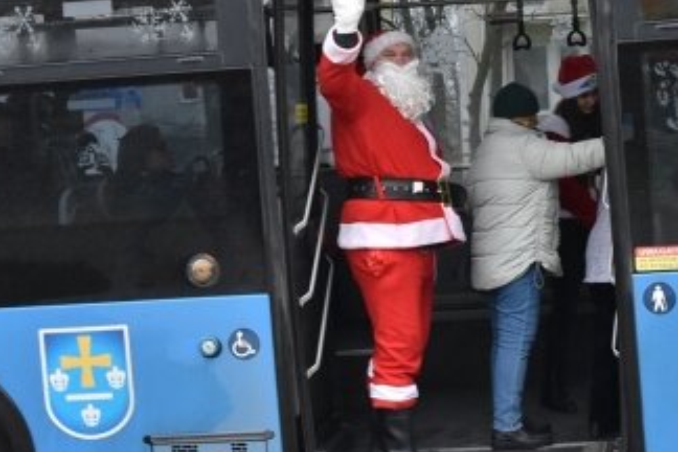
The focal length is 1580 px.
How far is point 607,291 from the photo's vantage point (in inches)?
267

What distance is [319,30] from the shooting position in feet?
23.3

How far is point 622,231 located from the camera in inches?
229

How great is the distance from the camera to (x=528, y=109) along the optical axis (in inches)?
261

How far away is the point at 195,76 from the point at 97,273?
33.9 inches

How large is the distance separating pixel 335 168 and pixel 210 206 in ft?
2.63

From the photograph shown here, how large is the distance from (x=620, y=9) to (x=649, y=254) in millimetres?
916

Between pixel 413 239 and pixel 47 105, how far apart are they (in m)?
1.52

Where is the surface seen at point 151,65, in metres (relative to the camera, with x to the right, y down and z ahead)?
(-0.71, -0.61, 6.11)

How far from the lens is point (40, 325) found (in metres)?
6.32

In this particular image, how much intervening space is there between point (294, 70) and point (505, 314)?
1.34 meters

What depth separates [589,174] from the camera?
723cm

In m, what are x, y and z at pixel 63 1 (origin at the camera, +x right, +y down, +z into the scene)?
(-1.06, -0.87, 6.20)

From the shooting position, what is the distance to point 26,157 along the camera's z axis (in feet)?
20.7

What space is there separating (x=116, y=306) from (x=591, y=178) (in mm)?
2391

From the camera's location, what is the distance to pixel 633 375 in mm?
5855

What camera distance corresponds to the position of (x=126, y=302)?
6255 millimetres

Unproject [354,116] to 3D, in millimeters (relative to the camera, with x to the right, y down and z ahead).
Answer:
(63, -446, 6431)
